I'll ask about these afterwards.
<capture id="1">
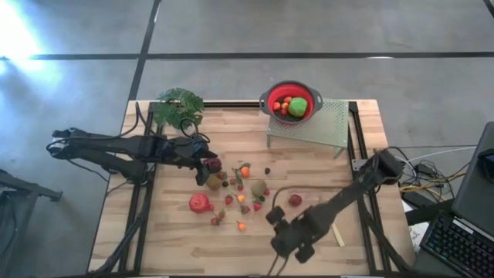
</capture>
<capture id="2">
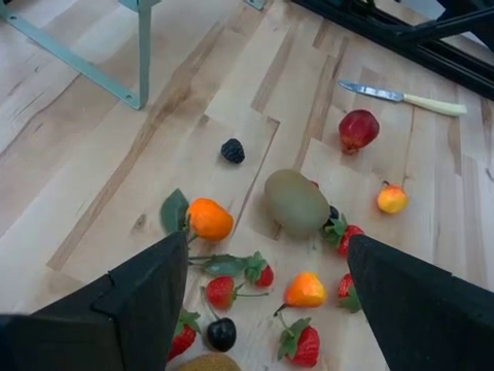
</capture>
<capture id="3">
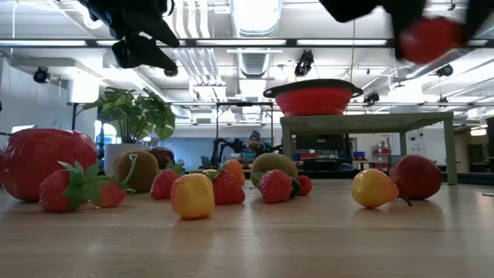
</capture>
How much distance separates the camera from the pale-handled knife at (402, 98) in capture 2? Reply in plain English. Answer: Around 51.0 cm.
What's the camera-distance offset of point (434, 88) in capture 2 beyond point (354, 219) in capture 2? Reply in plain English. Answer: Looks like 18.3 cm.
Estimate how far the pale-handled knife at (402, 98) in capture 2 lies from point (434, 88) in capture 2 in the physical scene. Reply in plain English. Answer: Close to 9.7 cm.
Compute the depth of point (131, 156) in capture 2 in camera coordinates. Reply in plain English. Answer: Close to 33.6 cm.
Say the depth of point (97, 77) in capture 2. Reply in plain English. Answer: 37.2 cm or so.
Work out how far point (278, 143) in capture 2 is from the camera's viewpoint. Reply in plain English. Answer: Somewhere near 40.1 cm.
